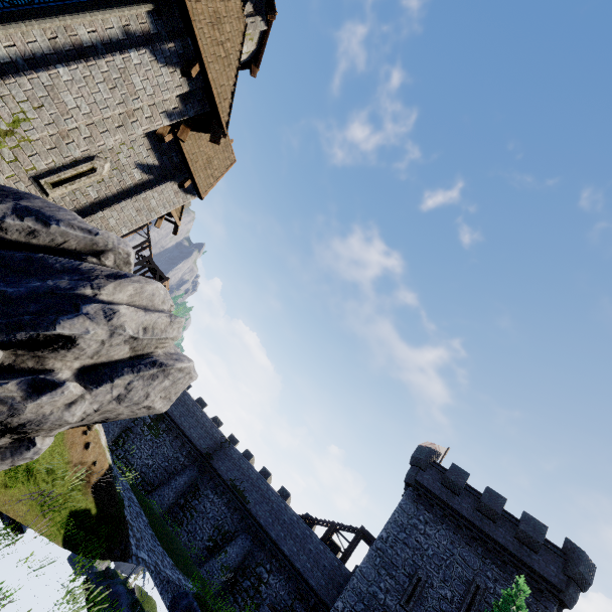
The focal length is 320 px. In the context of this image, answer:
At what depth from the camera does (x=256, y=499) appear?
2877cm

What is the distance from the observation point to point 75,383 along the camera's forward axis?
658cm

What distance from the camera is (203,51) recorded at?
309 inches

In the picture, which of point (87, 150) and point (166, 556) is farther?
point (166, 556)

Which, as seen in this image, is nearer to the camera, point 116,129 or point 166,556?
point 116,129

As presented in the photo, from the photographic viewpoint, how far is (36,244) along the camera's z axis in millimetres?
6919

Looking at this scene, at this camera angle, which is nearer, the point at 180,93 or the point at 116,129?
the point at 116,129

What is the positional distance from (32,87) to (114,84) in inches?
58.4

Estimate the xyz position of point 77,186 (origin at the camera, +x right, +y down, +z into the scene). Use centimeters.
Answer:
(-692, -361, 984)

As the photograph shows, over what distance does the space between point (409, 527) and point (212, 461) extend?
1887cm

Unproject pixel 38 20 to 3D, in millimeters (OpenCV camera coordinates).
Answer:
(-4905, -5242, 5974)

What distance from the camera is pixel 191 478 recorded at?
102 feet

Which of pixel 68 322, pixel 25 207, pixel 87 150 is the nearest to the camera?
pixel 68 322

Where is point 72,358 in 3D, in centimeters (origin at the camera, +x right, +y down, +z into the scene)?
(-471, 107, 659)

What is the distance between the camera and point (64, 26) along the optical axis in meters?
6.32

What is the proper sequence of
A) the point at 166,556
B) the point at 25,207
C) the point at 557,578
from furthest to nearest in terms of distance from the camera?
1. the point at 557,578
2. the point at 166,556
3. the point at 25,207

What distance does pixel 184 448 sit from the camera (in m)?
32.2

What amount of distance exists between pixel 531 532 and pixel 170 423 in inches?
1192

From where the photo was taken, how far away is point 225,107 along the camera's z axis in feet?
29.3

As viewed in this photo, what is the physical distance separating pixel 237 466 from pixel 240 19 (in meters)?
32.6

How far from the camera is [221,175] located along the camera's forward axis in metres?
13.7

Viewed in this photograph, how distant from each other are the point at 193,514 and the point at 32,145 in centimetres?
3187

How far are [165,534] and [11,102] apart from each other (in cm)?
2206
